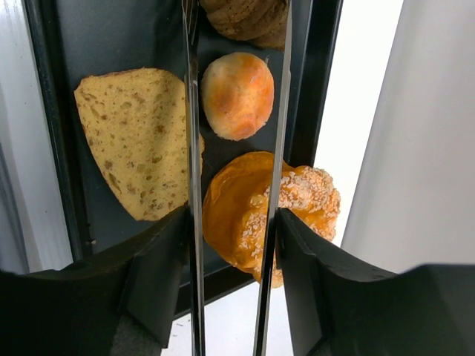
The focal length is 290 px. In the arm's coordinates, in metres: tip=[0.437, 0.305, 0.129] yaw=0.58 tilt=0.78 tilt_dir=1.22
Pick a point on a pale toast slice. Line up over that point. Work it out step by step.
Pale toast slice: at (133, 141)
Going straight down, the gripper lands at: (162, 162)
Offset right in the image ~ -0.018 m
Offset up in the image ~ 0.020 m
Image right, in the arm's axes = (cos(yaw), sin(yaw)) = (cos(0.58), sin(0.58)) = (0.836, 0.548)
Image up, in the arm's axes = (-sin(yaw), cos(yaw)) = (-0.548, 0.836)
Move = offset right * image right + offset up * image up = -0.018 * (0.836, 0.548) + 0.020 * (-0.548, 0.836) = (-0.026, 0.007) m
Goal = tip + move = (0.437, 0.305) + (-0.026, 0.007) = (0.411, 0.312) m
Length of the move = sqrt((-0.026)**2 + 0.007**2) = 0.027 m
Lined up before moving (within 0.02 m)? 0.027 >= 0.02, so no
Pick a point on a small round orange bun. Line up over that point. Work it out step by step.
Small round orange bun: at (237, 95)
Going straight down, the gripper lands at: (162, 162)
Offset right in the image ~ 0.058 m
Offset up in the image ~ 0.043 m
Image right, in the arm's axes = (cos(yaw), sin(yaw)) = (cos(0.58), sin(0.58)) = (0.836, 0.548)
Image up, in the arm's axes = (-sin(yaw), cos(yaw)) = (-0.548, 0.836)
Move = offset right * image right + offset up * image up = 0.058 * (0.836, 0.548) + 0.043 * (-0.548, 0.836) = (0.025, 0.068) m
Goal = tip + move = (0.437, 0.305) + (0.025, 0.068) = (0.462, 0.373) m
Length of the move = sqrt(0.025**2 + 0.068**2) = 0.072 m
Lined up before moving (within 0.02 m)? 0.072 >= 0.02, so no
